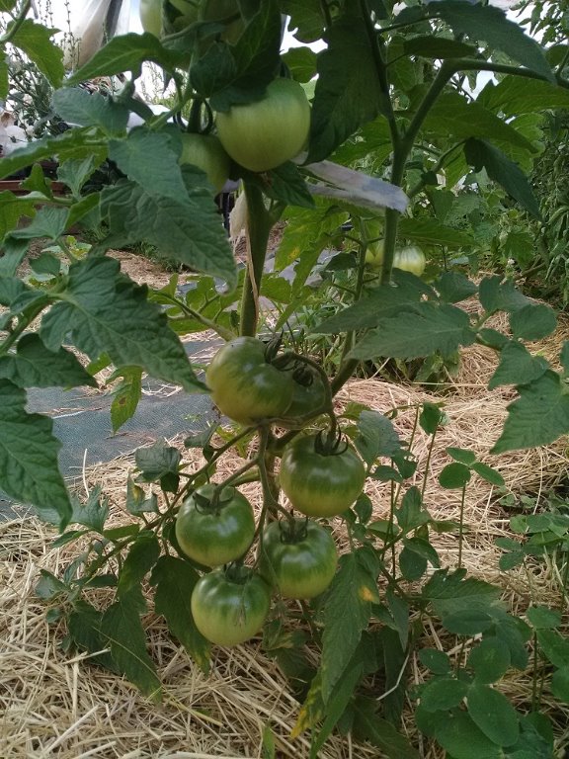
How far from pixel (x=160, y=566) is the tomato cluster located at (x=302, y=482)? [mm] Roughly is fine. 180 millimeters
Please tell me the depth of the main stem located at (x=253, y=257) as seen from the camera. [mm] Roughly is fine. 758 millimeters
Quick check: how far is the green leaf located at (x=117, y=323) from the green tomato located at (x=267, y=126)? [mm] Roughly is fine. 165 millimeters
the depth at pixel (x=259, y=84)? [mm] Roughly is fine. 586 millimeters
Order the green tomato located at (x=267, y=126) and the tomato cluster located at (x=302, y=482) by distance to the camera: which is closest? the green tomato
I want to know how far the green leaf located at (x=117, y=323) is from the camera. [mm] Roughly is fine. 550 millimeters
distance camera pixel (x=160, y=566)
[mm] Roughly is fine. 832 millimeters
